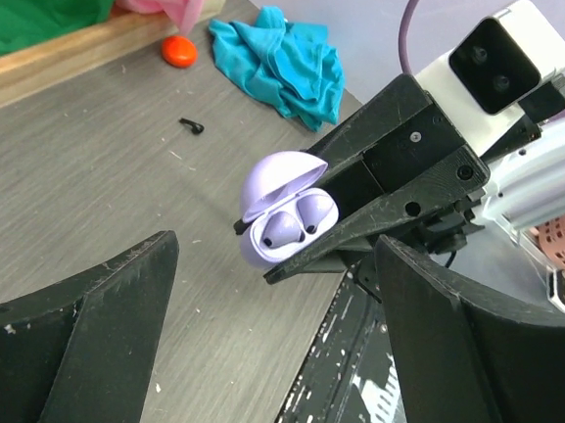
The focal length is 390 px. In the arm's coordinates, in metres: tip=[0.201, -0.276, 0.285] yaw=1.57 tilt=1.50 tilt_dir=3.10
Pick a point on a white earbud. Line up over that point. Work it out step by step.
White earbud: at (313, 207)
Where the gripper would land: (269, 244)
Error right in the image ~ 0.017 m
Error up in the image ~ 0.019 m
Image right, in the arm's axes = (cos(yaw), sin(yaw)) = (cos(1.57), sin(1.57)) = (0.001, 1.000)
Image up, in the arm's axes = (-sin(yaw), cos(yaw)) = (-1.000, 0.001)
Move = error right * image right + error up * image up = 0.017 * (0.001, 1.000) + 0.019 * (-1.000, 0.001) = (-0.019, 0.017) m
Target = tip + move = (0.201, -0.276) + (-0.019, 0.017) = (0.182, -0.259) m
Length of the move = sqrt((-0.019)**2 + 0.017**2) = 0.025 m
Lined up already (within 0.02 m)? 0.025 >= 0.02, so no
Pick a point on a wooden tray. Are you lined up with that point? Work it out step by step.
Wooden tray: at (0, 81)
Where the gripper would land: (269, 244)
Error right in the image ~ -0.188 m
Error up in the image ~ 0.224 m
Image right, in the arm's axes = (cos(yaw), sin(yaw)) = (cos(1.57), sin(1.57)) = (0.001, 1.000)
Image up, in the arm's axes = (-sin(yaw), cos(yaw)) = (-1.000, 0.001)
Move = error right * image right + error up * image up = -0.188 * (0.001, 1.000) + 0.224 * (-1.000, 0.001) = (-0.224, -0.188) m
Target = tip + move = (0.201, -0.276) + (-0.224, -0.188) = (-0.023, -0.464) m
Length of the move = sqrt((-0.224)**2 + (-0.188)**2) = 0.292 m
Lined up (within 0.02 m)? 0.292 >= 0.02, so no
